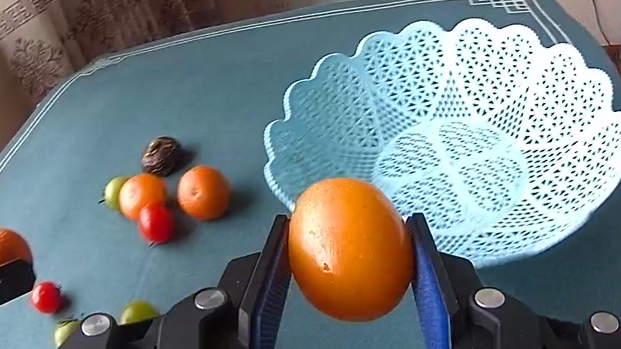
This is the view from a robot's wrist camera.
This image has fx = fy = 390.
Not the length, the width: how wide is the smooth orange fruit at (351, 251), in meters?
0.034m.
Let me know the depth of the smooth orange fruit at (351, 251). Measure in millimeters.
96mm.
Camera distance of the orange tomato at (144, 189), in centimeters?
26.7cm.
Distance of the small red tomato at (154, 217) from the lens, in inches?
9.7in.
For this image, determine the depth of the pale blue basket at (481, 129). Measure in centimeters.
27.5cm.
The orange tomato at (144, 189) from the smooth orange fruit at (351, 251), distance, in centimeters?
23.4cm.
